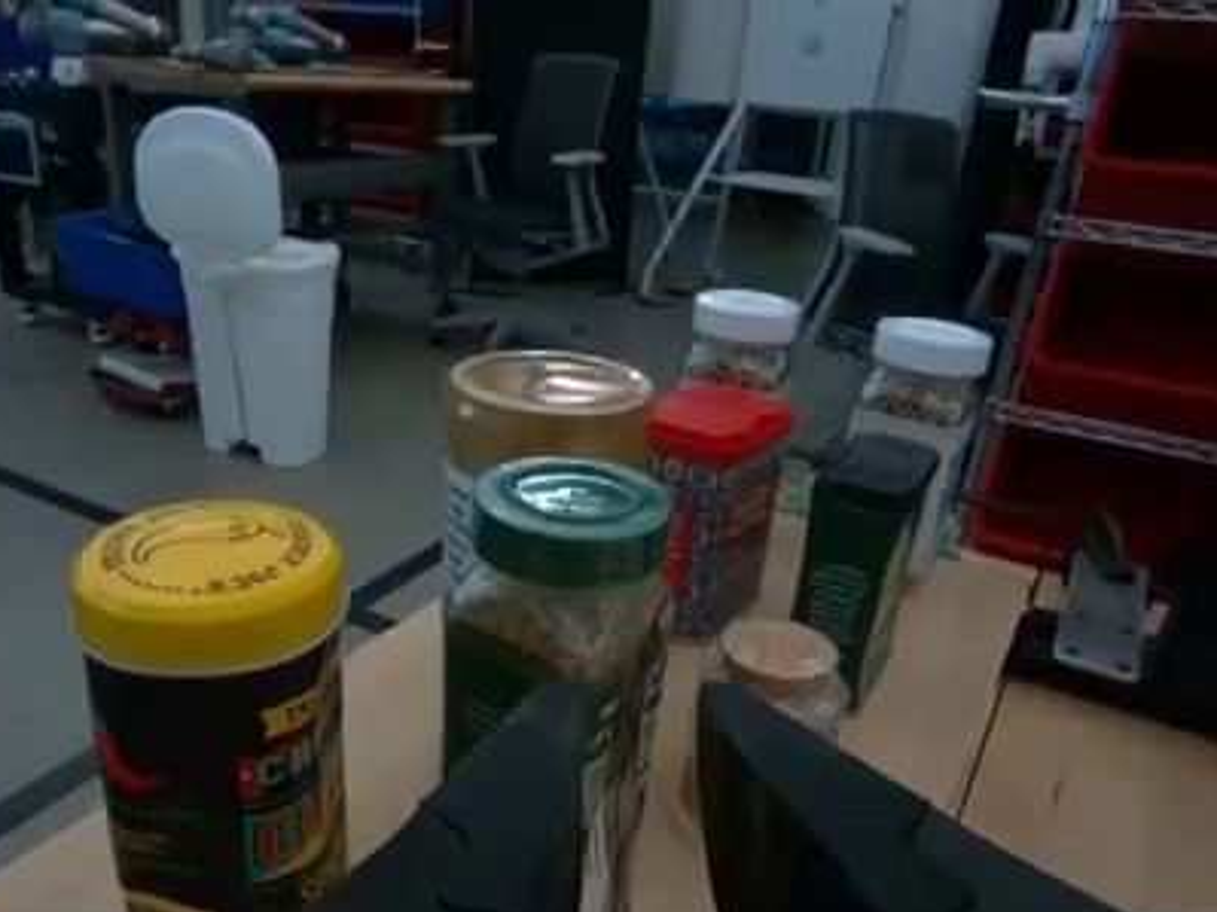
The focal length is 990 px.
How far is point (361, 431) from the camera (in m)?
3.10
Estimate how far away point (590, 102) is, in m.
3.67
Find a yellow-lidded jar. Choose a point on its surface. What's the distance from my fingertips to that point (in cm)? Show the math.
Where the fingertips would meet: at (645, 732), depth ~ 11.0 cm
Yellow-lidded jar: at (211, 584), depth ~ 17.2 cm
Ahead = object depth - fingertip depth = 17.2 - 11.0 = 6.2 cm
Right of the fingertips ~ -7.0 cm
Down from the fingertips ~ -1.5 cm
Straight-line distance = sqrt(ahead**2 + right**2 + down**2) = sqrt(6.2**2 + (-7.0)**2 + (-1.5)**2) = 9.5 cm
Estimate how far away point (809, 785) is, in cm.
7.9
